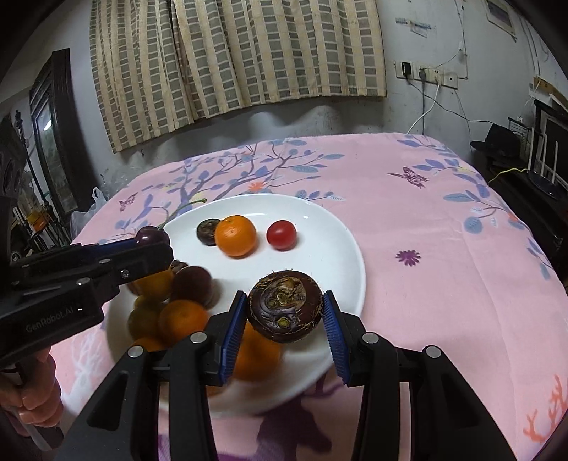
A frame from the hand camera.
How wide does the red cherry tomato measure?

I'd say 31 mm.

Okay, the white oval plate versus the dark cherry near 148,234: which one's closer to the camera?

The dark cherry, I think.

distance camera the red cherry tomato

I'd estimate 220 mm.

